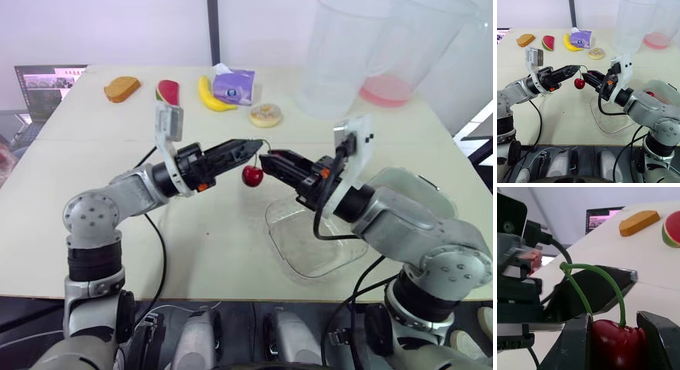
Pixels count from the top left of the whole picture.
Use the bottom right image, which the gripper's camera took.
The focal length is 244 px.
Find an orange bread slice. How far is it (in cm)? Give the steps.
Location: (639, 222)
Opposite edges: (620, 231), (657, 212)
Size in pixels = √((657 - 620)² + (231 - 212)²) = 42 px
Actual size ≈ 11.4 cm
Depth = focal length × actual size / size in pixels = 244 × 11.4 / 42 = 66.2 cm
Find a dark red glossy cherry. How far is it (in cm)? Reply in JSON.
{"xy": [618, 362], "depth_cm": 7.9}
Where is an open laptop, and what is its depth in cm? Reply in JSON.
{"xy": [601, 214], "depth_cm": 108.3}
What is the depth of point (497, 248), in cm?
9.6
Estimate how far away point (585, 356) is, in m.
0.07
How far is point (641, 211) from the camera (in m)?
0.78
